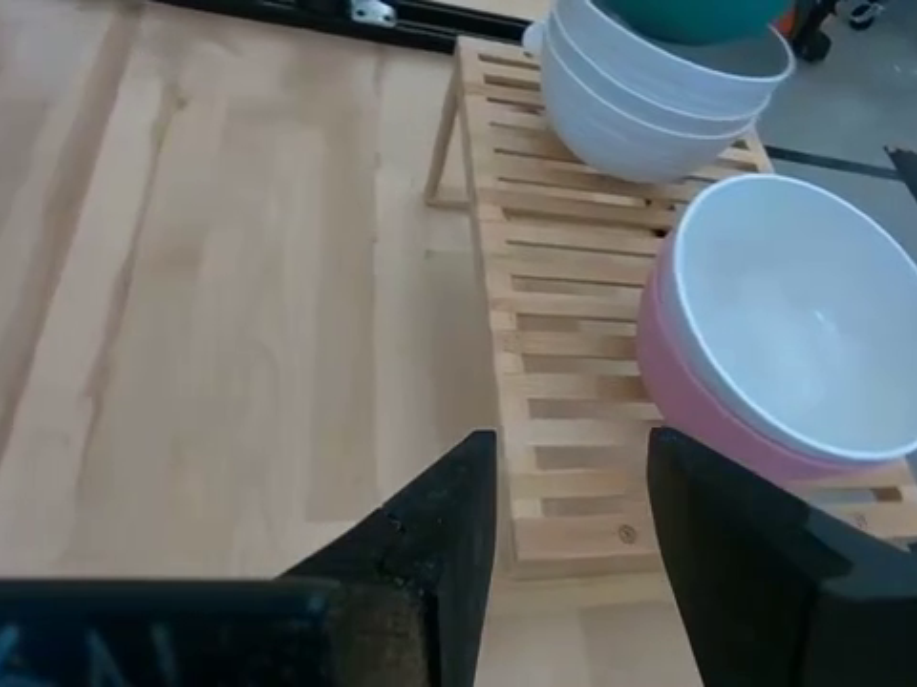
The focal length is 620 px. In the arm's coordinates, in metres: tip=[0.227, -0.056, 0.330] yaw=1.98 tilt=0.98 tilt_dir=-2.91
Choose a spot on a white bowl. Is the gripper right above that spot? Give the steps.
White bowl: pixel (807, 317)
Where the gripper would land: (389, 674)
Error right in the picture: about 0.187 m
Error up in the picture: about 0.154 m
Picture right, in the arm's axes = (cos(yaw), sin(yaw)) = (cos(1.98), sin(1.98)) = (-0.398, 0.917)
Picture up, in the arm's axes = (-sin(yaw), cos(yaw)) = (-0.917, -0.398)
Move = error right * picture right + error up * picture up = 0.187 * (-0.398, 0.917) + 0.154 * (-0.917, -0.398) = (-0.216, 0.110) m
New position = tip + move = (0.227, -0.056) + (-0.216, 0.110) = (0.011, 0.054) m
Length of the move = sqrt((-0.216)^2 + 0.110^2) = 0.242 m
Lined up (within 0.02 m)? 0.242 >= 0.02, so no
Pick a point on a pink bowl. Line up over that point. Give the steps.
Pink bowl: pixel (696, 416)
Where the gripper would land: (389, 674)
Error right in the picture: about 0.106 m
Error up in the picture: about 0.083 m
Picture right, in the arm's axes = (cos(yaw), sin(yaw)) = (cos(1.98), sin(1.98)) = (-0.398, 0.917)
Picture up, in the arm's axes = (-sin(yaw), cos(yaw)) = (-0.917, -0.398)
Move = error right * picture right + error up * picture up = 0.106 * (-0.398, 0.917) + 0.083 * (-0.917, -0.398) = (-0.118, 0.064) m
New position = tip + move = (0.227, -0.056) + (-0.118, 0.064) = (0.109, 0.008) m
Length of the move = sqrt((-0.118)^2 + 0.064^2) = 0.134 m
Lined up to begin with (within 0.02 m)? 0.134 >= 0.02, so no
